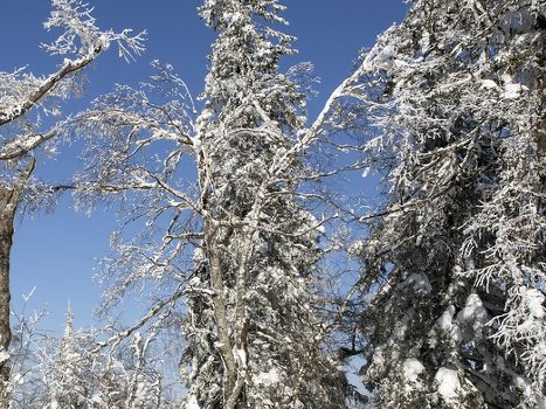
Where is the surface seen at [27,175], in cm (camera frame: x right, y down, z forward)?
(-333, -39, 1044)

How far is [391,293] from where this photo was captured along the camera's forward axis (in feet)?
46.7

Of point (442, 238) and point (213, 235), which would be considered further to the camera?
point (442, 238)

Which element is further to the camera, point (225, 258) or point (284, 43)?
point (284, 43)

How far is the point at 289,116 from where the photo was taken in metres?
15.3

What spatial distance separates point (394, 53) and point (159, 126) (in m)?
3.44

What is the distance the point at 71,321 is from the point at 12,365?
1466 cm

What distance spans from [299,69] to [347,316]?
4.50 meters

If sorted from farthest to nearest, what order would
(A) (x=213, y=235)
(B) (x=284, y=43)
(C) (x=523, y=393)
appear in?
1. (B) (x=284, y=43)
2. (C) (x=523, y=393)
3. (A) (x=213, y=235)

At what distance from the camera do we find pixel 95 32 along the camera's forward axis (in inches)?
398

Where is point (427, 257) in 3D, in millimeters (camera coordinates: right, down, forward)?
(2474, 876, 13922)

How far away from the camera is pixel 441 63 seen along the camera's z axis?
10584 millimetres

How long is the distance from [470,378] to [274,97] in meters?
5.73

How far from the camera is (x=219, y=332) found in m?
11.1

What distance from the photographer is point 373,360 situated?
14.5m

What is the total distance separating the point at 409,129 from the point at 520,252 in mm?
2365

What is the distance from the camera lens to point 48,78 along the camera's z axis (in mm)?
10380

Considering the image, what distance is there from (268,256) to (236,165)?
2.83m

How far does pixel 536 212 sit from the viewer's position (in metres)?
9.25

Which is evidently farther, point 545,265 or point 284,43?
point 284,43

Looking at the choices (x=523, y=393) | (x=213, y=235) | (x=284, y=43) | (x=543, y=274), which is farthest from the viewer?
(x=284, y=43)

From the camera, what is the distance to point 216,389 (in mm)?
14643

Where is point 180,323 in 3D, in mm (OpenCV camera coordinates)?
(-1450, 1853, 12370)
